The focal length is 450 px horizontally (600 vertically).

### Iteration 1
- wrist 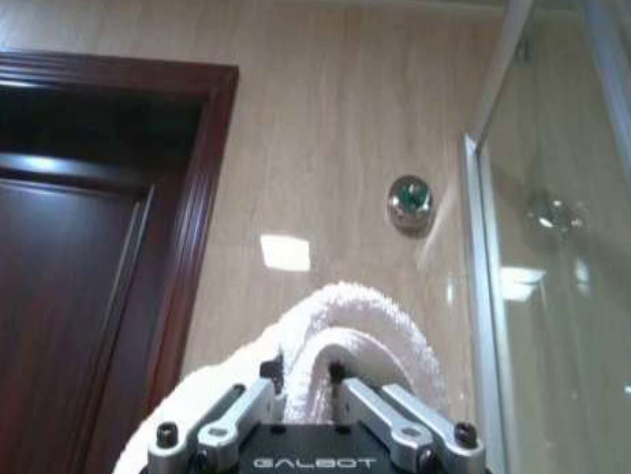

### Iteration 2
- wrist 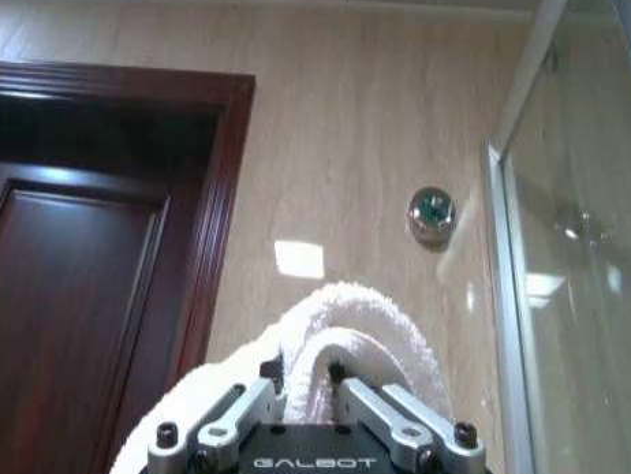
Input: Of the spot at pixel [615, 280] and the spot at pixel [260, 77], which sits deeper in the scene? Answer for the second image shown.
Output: the spot at pixel [260, 77]
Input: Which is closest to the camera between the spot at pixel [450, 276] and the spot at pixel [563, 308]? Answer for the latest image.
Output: the spot at pixel [563, 308]
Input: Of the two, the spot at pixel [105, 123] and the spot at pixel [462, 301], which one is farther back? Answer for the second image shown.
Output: the spot at pixel [105, 123]
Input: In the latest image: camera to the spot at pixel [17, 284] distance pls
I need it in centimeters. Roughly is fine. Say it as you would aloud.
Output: ninety-four centimetres
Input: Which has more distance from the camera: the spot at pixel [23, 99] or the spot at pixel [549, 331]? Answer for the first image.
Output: the spot at pixel [23, 99]
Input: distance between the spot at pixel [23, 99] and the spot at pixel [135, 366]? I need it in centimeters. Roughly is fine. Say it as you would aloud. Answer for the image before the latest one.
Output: sixty-one centimetres
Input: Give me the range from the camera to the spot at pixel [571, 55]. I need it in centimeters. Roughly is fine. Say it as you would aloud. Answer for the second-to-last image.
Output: sixty-one centimetres
